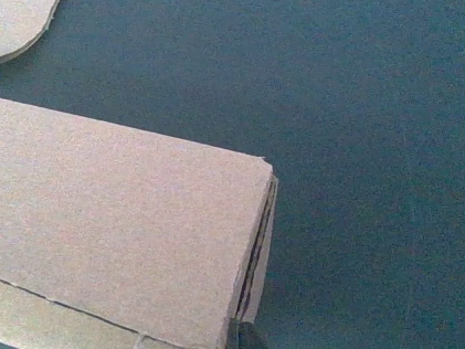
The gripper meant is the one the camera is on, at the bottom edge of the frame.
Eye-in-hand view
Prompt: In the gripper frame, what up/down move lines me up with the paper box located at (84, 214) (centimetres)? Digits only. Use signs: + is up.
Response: 2.2

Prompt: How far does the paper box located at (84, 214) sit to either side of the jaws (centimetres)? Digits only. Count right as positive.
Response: -3.3

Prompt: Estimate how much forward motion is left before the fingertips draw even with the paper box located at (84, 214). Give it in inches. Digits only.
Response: 0.7

